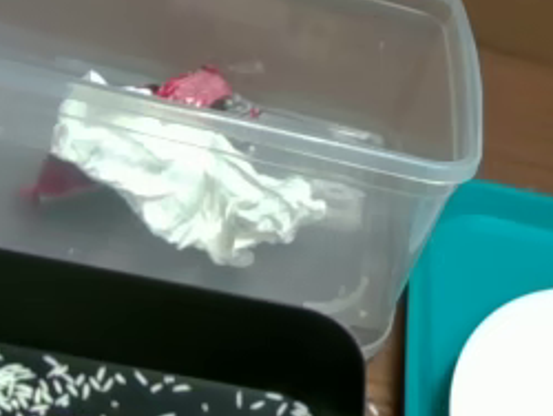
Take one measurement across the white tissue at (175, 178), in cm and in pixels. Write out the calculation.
True span ≈ 9.2 cm
Edge pixels: (61, 118), (290, 238)
Span in pixels = sqrt((290 - 61)^2 + (238 - 118)^2) = 259 px
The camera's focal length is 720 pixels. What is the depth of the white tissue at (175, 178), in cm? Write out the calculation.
Distance from the camera = focal length * true span / span in pixels = 720 * 9.2 / 259 = 25.6 cm
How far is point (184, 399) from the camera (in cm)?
27.1
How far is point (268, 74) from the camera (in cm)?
42.1
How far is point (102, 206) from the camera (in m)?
0.27
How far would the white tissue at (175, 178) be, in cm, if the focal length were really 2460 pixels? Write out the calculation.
Distance from the camera = focal length * true span / span in pixels = 2460 * 9.2 / 259 = 87.4 cm
